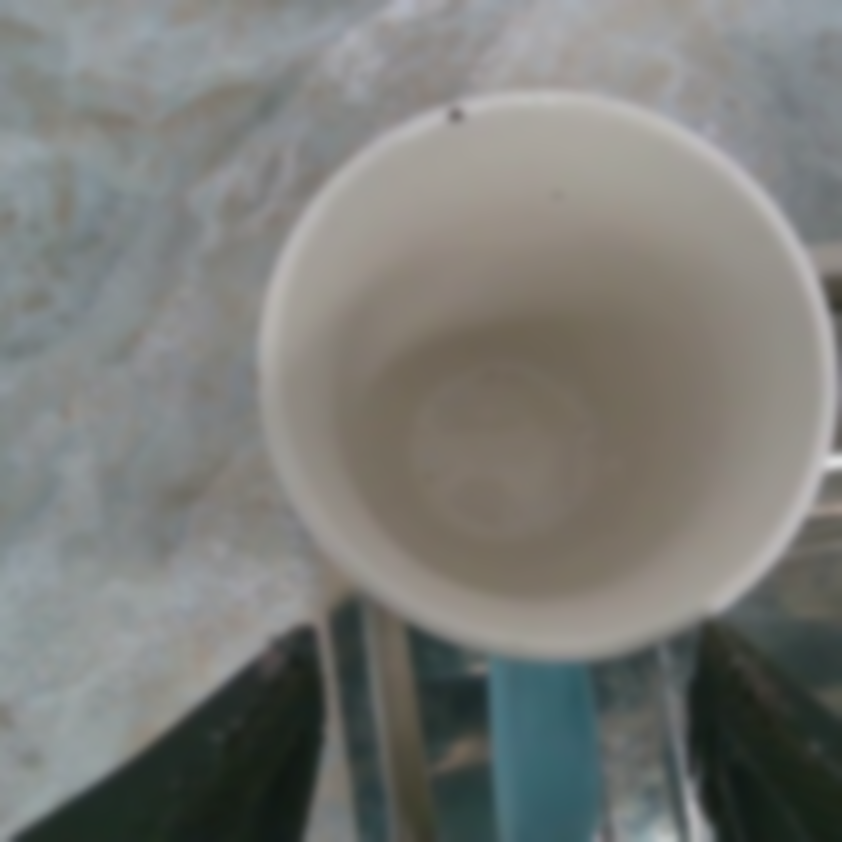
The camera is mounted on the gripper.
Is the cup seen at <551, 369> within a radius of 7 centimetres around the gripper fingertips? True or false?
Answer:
False.
